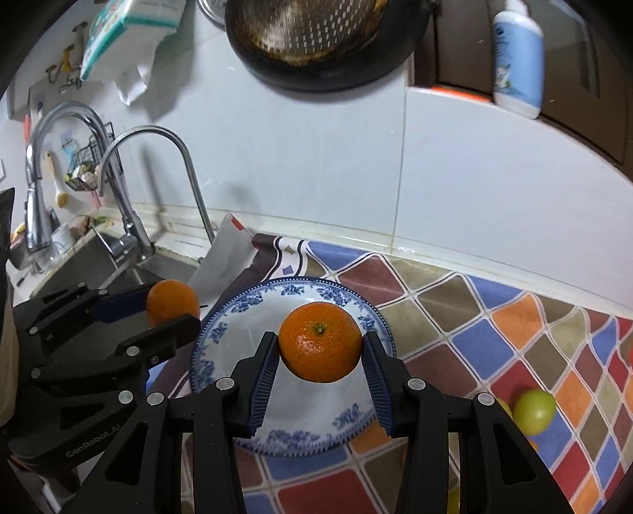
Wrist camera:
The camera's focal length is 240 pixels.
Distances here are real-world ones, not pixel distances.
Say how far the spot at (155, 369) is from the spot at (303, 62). About 15 in.
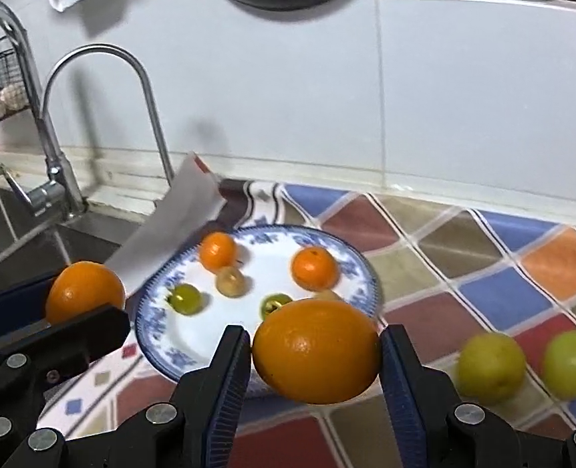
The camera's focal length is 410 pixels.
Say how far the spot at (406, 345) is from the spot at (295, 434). About 7 in.
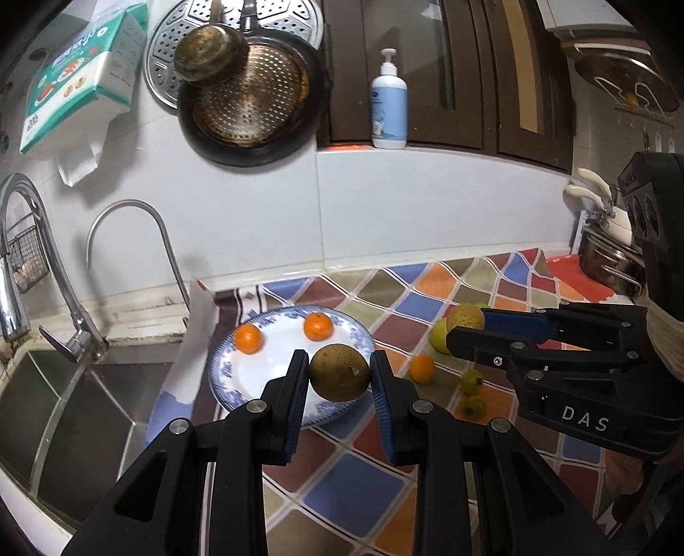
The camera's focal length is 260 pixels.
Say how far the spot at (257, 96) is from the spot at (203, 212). About 8 in.
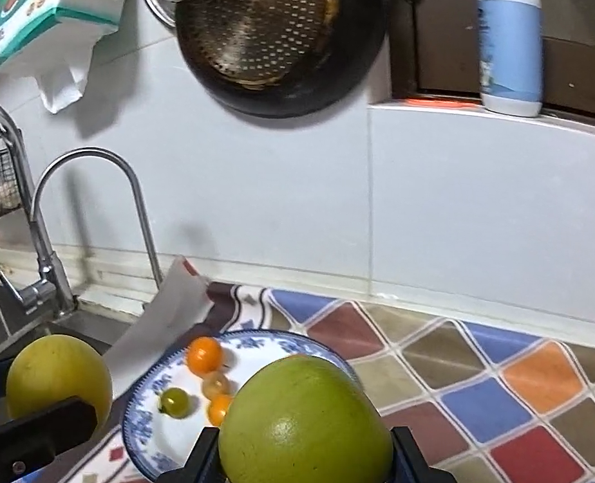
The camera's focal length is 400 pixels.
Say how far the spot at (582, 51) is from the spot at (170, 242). About 22 in.
